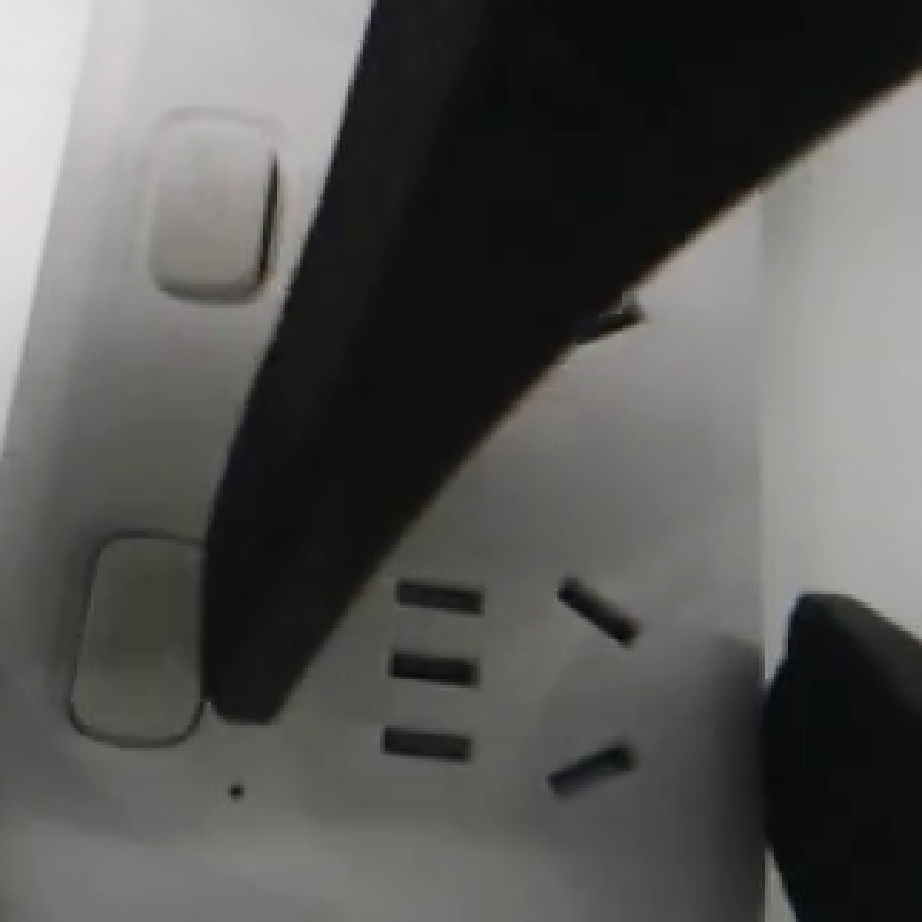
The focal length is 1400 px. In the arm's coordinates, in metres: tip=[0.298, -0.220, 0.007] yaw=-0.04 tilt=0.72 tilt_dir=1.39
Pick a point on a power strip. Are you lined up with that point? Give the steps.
Power strip: at (378, 906)
Spot straight below the gripper: (362, 762)
Gap right in the image ≈ 0.000 m
Gap up in the image ≈ -0.011 m
Image right, in the arm's axes = (cos(yaw), sin(yaw)) = (cos(-0.04), sin(-0.04)) = (0.999, -0.040)
Image up, in the arm's axes = (-sin(yaw), cos(yaw)) = (0.040, 0.999)
Move = gap right · image right + gap up · image up = 0.000 · (0.999, -0.040) + (-0.011) · (0.040, 0.999) = (0.000, -0.011) m
New position = tip + move = (0.298, -0.220) + (0.000, -0.011) = (0.298, -0.231) m
Distance to move = √(0.000² + (-0.011)²) = 0.011 m
Lined up (within 0.02 m)? 0.011 < 0.02, so yes
